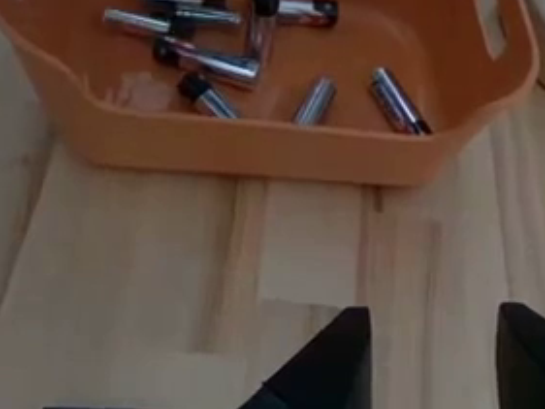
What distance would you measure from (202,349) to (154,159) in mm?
80

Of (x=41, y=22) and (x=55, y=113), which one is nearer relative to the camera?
(x=55, y=113)

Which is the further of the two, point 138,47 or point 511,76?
point 138,47

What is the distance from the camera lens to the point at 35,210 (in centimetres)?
26.7

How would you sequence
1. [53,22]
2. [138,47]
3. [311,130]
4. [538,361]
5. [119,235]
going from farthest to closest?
[138,47] > [53,22] > [119,235] > [311,130] > [538,361]

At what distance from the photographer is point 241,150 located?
25.9 cm

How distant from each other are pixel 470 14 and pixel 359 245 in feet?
0.417

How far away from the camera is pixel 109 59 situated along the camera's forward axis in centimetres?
31.1

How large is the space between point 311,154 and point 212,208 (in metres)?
0.050

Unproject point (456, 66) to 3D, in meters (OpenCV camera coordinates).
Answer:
(0.092, -0.069, 0.307)

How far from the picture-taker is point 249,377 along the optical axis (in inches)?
9.49

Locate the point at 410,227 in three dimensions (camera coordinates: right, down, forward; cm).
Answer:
(6.4, 1.1, 28.8)

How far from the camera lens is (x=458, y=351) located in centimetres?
25.7

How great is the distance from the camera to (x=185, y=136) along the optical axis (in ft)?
0.821

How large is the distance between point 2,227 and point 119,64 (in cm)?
9.5

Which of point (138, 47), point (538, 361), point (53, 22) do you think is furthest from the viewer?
point (138, 47)

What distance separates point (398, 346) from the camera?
255 millimetres

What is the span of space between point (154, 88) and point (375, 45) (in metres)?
0.121

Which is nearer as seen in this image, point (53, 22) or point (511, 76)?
point (511, 76)

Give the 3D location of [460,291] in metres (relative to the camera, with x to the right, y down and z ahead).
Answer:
(0.084, 0.039, 0.273)

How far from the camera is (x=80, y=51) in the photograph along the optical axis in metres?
0.309

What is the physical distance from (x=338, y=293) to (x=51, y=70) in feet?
0.448

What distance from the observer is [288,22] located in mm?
340
